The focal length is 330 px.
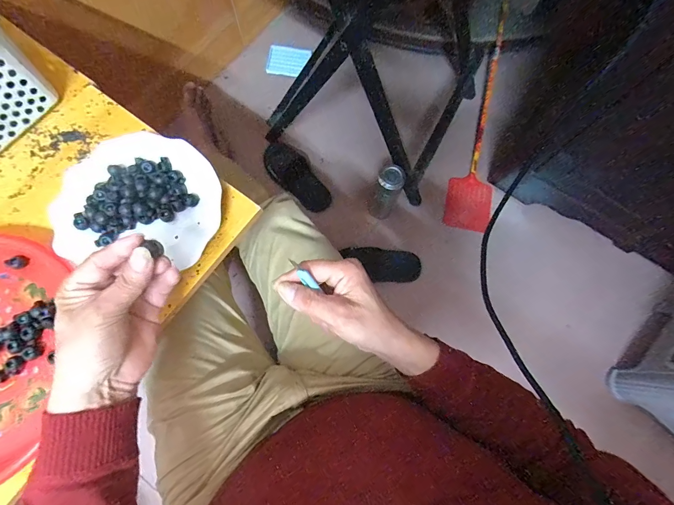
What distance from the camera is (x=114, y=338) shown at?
26.5 centimetres

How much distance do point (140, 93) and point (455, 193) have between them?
85.5cm

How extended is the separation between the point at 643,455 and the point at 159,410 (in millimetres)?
1464

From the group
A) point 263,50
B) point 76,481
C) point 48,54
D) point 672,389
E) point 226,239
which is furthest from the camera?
point 263,50

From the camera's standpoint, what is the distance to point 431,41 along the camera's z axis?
3.297ft

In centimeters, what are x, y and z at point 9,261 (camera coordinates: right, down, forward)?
(-36.5, 1.0, 37.0)

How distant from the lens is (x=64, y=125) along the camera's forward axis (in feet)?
1.40

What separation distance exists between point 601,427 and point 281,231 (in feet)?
4.38

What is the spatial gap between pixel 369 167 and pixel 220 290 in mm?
622

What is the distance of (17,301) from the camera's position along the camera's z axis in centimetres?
36.8

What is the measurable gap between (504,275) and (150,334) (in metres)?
1.12

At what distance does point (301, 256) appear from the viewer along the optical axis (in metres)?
0.52

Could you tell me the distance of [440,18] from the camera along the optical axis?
0.94m

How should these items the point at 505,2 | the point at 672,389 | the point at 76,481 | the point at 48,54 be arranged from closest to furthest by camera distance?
the point at 76,481, the point at 48,54, the point at 672,389, the point at 505,2

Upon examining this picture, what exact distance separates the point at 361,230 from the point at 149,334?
69.3cm

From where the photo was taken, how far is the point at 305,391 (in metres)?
0.38

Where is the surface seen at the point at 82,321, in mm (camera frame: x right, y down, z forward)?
(-195, 53, 255)

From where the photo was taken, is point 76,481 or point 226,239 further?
point 226,239

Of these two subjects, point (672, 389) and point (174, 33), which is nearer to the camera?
point (672, 389)

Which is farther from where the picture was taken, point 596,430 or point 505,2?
point 596,430

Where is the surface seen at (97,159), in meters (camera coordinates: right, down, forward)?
(-0.284, -0.110, 0.393)

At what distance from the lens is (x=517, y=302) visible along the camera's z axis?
3.804 ft

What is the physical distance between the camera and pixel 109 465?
270mm
